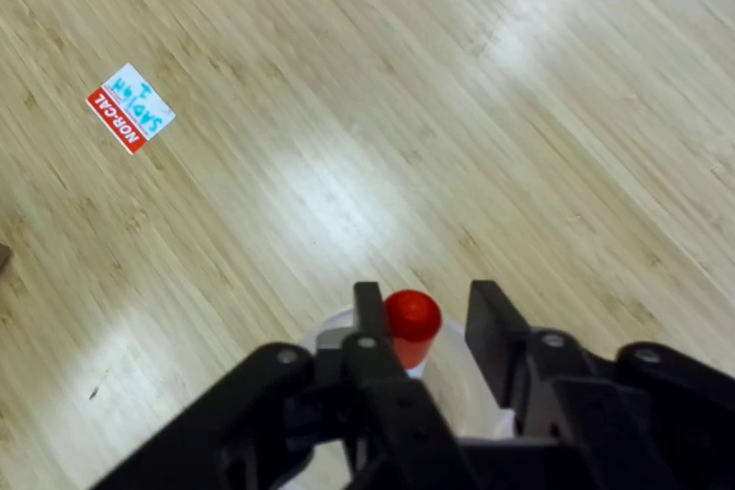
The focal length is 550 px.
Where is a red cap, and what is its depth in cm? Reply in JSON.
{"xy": [414, 314], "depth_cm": 16.5}
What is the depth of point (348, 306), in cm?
31.0
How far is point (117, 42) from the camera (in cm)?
35.2
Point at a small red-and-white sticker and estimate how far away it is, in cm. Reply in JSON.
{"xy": [126, 102], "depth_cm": 34.5}
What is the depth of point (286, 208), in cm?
32.4
